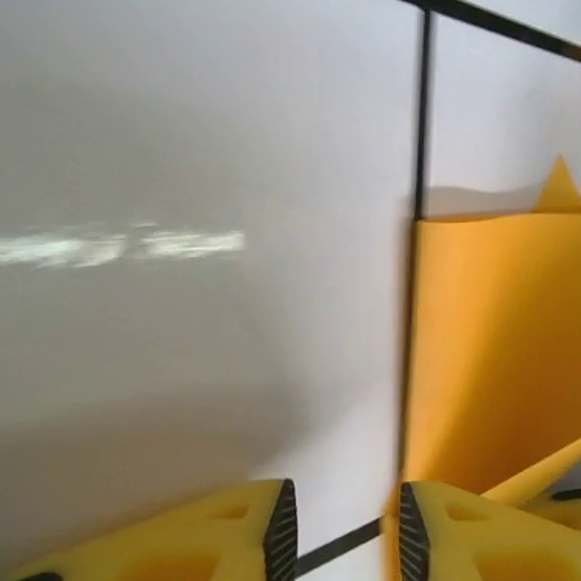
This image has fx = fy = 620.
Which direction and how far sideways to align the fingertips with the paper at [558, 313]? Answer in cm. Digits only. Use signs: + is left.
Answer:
-4.9
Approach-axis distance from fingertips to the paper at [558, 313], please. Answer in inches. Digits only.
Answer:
2.2
